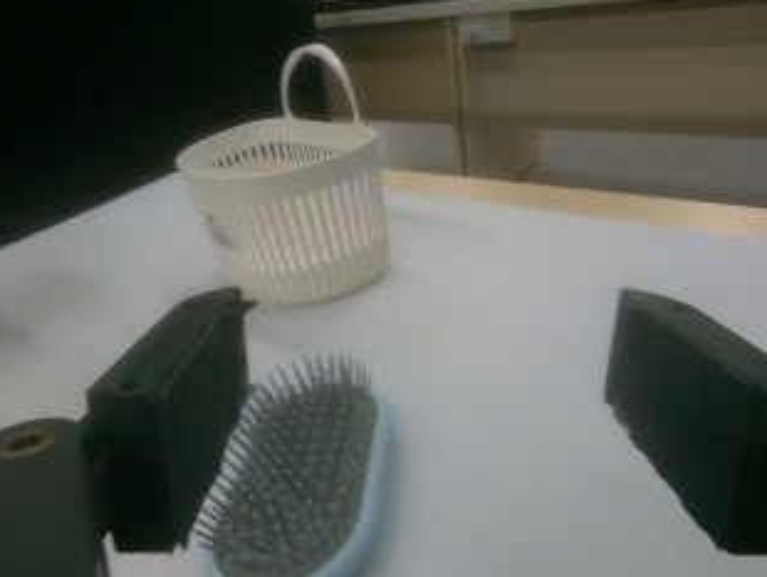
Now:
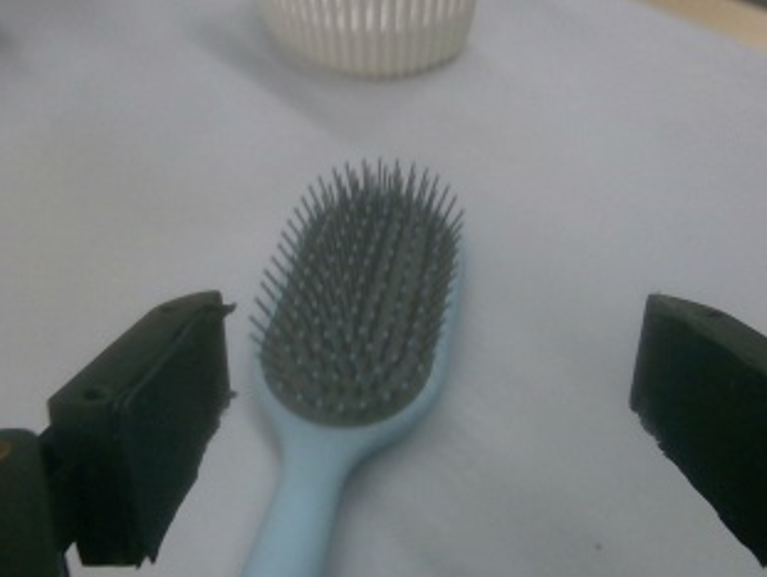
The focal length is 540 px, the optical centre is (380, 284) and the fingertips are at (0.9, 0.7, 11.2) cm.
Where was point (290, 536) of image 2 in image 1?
out of view
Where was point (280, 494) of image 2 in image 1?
out of view
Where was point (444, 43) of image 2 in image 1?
[368, 266]
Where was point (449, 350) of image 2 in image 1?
[382, 495]
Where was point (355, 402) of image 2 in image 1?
[290, 557]
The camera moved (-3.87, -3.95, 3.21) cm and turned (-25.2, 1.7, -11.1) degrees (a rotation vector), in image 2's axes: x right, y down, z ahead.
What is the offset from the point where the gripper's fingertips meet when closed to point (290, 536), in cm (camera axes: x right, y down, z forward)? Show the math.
Same point in image 1: out of view, so can't triangulate
Depth by eye ≈ 16.2 cm
Right of the camera = (x - centre x) * depth / focal length = (290 - 380) * 16.2 / 540 = -2.7 cm
Down from the camera = (y - centre y) * depth / focal length = (536 - 284) * 16.2 / 540 = 7.6 cm
From the fingertips = (right, down, depth) - fingertips = (-2.7, 7.6, 16.2) - (0.9, 0.7, 11.2) = (-3.6, 6.9, 5.0) cm
If I closed now, would that point be between the fingertips? no
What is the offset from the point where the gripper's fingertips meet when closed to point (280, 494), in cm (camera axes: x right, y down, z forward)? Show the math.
Same point in image 1: out of view, so can't triangulate
Depth by eye ≈ 17.1 cm
Right of the camera = (x - centre x) * depth / focal length = (280 - 380) * 17.1 / 540 = -3.2 cm
Down from the camera = (y - centre y) * depth / focal length = (494 - 284) * 17.1 / 540 = 6.7 cm
From the fingertips = (right, down, depth) - fingertips = (-3.2, 6.7, 17.1) - (0.9, 0.7, 11.2) = (-4.1, 6.0, 5.9) cm
If I closed now, would that point be between the fingertips? no
